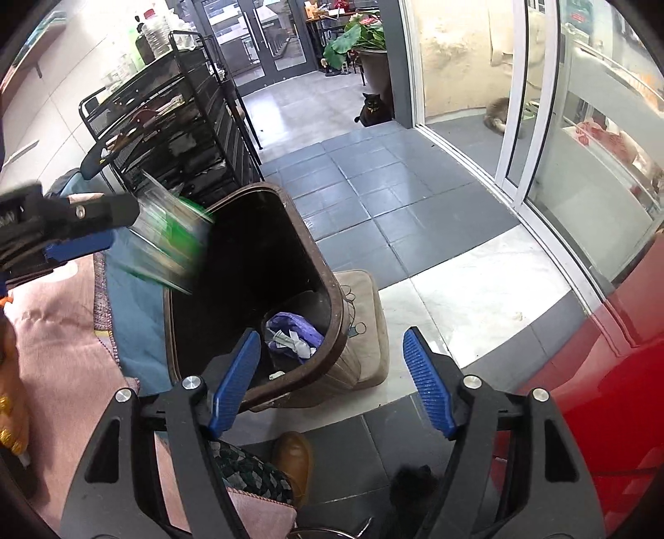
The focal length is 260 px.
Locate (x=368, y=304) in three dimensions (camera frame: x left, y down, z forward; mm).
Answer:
(-79, 79, 561)

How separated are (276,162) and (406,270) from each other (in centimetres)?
101.9

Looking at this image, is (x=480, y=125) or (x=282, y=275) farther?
(x=480, y=125)

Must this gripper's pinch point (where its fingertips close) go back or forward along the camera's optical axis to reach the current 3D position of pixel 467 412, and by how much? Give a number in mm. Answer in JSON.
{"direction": "back", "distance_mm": 67}

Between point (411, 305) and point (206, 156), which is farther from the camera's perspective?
point (411, 305)

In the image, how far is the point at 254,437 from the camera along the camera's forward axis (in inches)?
24.84

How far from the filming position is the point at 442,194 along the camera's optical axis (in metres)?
0.990

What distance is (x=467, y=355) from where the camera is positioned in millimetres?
645

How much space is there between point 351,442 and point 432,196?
960mm

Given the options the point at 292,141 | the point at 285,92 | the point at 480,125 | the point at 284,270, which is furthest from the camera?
the point at 285,92

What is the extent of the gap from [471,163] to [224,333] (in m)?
1.247

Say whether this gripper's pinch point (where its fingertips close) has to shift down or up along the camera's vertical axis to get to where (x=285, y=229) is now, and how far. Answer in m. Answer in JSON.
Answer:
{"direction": "up", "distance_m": 0.101}

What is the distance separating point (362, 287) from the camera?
0.586 m

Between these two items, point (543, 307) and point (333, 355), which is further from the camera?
point (543, 307)

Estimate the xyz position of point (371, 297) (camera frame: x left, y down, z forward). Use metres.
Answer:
(-0.087, 0.064, 0.569)

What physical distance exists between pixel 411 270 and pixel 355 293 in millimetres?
336

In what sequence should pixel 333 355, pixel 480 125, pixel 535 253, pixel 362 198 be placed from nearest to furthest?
pixel 333 355 < pixel 535 253 < pixel 362 198 < pixel 480 125

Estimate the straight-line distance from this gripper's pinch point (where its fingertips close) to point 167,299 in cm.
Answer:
26.4

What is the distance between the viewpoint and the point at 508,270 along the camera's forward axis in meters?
0.744

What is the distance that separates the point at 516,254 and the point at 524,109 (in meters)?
0.549

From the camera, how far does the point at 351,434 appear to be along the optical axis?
1.949 feet

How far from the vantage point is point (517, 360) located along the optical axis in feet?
1.926

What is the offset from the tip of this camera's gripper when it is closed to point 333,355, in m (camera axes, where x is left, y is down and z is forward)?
(0.001, 0.037, 0.080)

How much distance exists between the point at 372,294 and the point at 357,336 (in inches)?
4.11

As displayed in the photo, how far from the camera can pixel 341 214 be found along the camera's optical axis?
1043 millimetres

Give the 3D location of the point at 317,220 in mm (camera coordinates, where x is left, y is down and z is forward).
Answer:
(66, -199, 1048)

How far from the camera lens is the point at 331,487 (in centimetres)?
51.3
